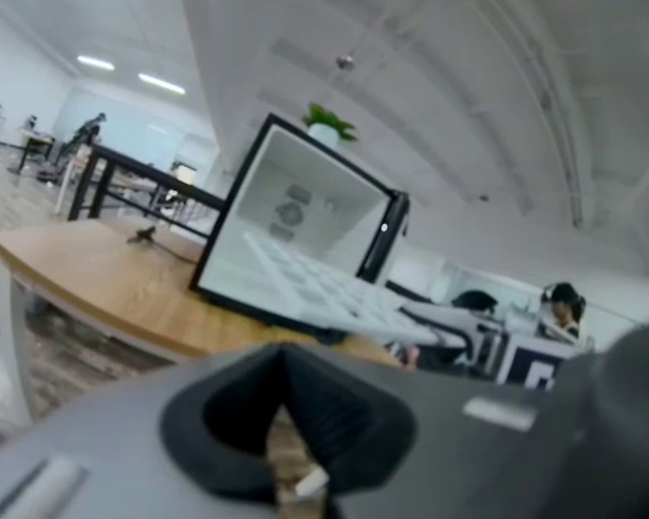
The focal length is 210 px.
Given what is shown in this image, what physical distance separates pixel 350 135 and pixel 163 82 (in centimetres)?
440.4

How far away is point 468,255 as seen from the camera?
4.388 meters

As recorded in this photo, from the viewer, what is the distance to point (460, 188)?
13.378ft

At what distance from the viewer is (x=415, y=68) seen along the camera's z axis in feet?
6.452

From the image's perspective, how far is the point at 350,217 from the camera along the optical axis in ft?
2.273

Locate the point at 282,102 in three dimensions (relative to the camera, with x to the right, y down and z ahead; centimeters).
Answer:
(-68.3, -296.3, 325.1)

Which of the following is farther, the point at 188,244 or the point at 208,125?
the point at 208,125

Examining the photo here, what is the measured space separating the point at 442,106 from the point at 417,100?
35.9 centimetres

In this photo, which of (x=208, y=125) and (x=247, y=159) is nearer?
(x=247, y=159)

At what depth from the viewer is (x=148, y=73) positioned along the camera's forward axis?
2071 millimetres

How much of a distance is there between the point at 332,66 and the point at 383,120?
1.252 m

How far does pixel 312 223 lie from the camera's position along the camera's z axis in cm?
71.5

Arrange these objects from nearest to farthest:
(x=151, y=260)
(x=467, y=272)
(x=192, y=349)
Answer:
(x=192, y=349)
(x=151, y=260)
(x=467, y=272)

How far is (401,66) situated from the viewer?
6.549ft

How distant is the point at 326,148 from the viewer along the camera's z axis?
47.2 centimetres

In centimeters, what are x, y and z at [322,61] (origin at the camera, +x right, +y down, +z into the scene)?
(11.0, -272.7, 222.0)

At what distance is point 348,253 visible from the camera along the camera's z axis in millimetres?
638

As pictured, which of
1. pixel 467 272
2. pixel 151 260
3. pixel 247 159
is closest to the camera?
pixel 247 159

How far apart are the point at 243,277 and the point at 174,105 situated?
188.79 inches

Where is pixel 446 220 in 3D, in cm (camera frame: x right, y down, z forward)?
(299.0, -88.9, 488.5)

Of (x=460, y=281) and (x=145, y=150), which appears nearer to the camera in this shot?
(x=145, y=150)

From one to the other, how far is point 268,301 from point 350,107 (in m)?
3.691

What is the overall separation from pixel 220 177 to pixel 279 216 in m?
4.417
